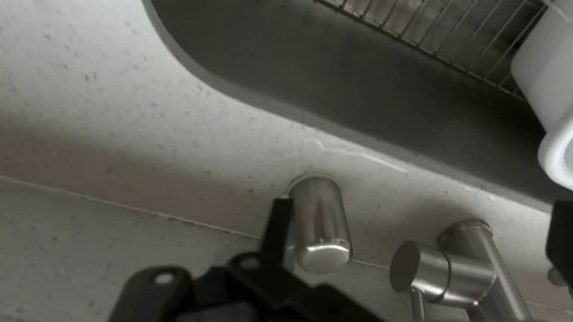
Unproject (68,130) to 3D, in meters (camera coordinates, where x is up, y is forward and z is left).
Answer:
(0.021, 0.333, 0.145)

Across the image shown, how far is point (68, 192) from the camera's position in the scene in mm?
369

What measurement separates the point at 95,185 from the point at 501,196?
0.342m

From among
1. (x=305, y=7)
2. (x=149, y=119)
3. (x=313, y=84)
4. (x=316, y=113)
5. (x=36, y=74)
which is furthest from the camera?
(x=305, y=7)

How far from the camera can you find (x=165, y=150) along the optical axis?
1.149ft

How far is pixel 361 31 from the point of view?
1.714 feet

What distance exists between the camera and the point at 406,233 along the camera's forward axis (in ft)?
1.426

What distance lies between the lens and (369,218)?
0.417 metres

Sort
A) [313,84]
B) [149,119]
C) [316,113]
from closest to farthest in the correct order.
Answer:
[149,119]
[316,113]
[313,84]

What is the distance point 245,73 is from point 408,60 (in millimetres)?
264

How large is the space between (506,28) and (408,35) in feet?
0.408

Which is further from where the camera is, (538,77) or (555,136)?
(538,77)

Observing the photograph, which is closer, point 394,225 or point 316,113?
point 316,113

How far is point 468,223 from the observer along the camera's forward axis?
42.9 centimetres

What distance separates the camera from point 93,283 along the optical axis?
12.96 inches

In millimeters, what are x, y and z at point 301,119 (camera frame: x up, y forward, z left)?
(31, 348, -11)

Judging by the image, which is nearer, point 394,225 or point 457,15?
point 394,225

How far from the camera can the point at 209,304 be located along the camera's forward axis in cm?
11.3

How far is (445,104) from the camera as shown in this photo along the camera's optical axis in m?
0.520

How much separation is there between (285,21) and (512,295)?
31.8 cm

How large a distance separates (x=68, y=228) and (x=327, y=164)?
19.2 centimetres

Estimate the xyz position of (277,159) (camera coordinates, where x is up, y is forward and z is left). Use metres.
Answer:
(0.001, 0.364, 0.006)

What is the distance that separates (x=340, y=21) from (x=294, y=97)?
0.185 metres
